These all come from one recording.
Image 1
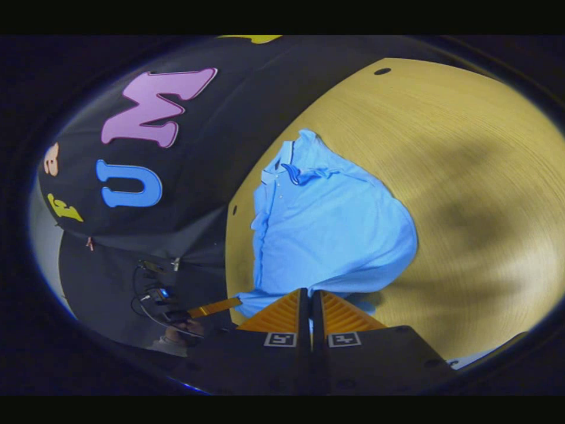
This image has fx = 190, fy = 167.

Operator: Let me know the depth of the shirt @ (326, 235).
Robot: 291 millimeters.
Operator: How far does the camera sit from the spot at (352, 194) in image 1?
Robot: 262 millimeters.
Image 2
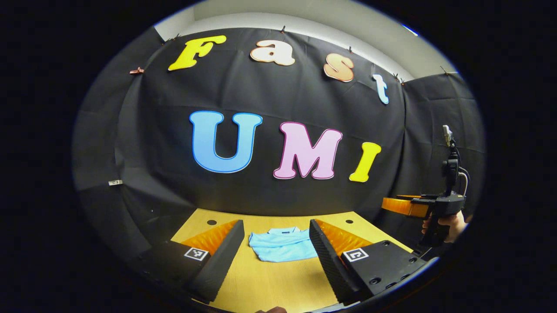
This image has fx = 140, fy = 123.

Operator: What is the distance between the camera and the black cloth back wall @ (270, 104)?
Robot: 611 millimeters.
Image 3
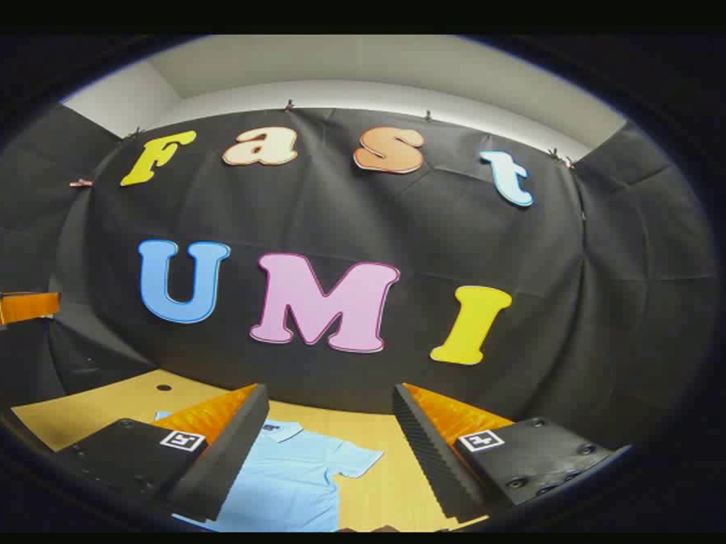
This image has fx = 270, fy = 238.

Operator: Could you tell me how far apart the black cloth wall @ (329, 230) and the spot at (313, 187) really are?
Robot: 144 millimeters.
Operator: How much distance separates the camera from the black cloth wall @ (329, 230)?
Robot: 657 millimeters.
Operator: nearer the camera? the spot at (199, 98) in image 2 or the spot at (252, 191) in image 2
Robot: The spot at (199, 98) in image 2.
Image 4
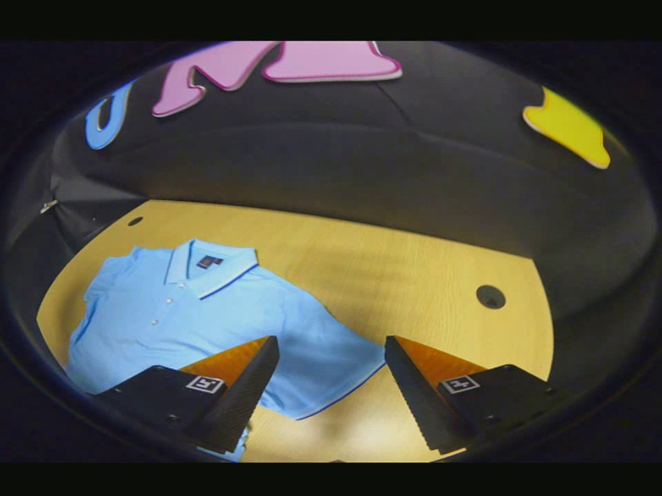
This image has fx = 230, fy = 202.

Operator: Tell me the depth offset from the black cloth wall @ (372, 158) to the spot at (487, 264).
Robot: 77 millimeters.
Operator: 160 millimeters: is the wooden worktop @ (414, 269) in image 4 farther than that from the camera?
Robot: Yes.
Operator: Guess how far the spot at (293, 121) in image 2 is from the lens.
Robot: 651 millimeters.
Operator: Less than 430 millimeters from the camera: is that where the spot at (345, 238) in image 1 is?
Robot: Yes.
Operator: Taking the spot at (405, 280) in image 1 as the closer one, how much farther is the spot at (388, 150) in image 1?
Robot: 60 millimeters.
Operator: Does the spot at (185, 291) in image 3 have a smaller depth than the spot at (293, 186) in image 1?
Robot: No.
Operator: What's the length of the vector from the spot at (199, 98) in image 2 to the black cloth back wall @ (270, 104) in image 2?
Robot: 348 millimeters.
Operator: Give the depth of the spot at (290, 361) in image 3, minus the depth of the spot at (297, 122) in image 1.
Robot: 161 millimeters.
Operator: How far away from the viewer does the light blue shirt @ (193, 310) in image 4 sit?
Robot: 270 millimeters.
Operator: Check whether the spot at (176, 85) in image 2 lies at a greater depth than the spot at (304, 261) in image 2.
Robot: Yes.
